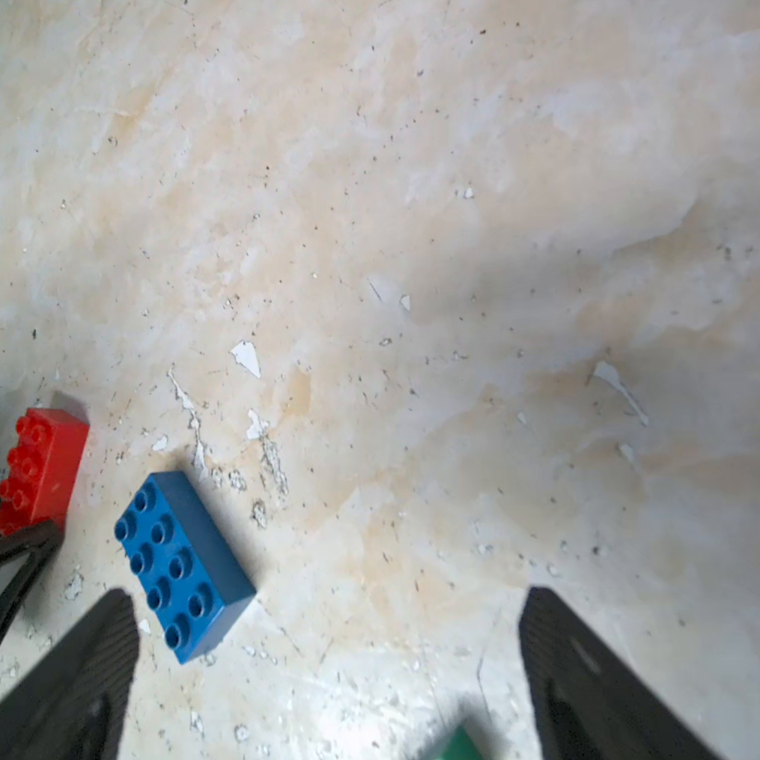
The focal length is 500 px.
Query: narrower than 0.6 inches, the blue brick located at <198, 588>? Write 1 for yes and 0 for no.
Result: 0
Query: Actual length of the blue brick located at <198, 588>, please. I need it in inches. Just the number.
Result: 2.5
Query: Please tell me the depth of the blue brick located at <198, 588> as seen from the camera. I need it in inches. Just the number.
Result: 7.6
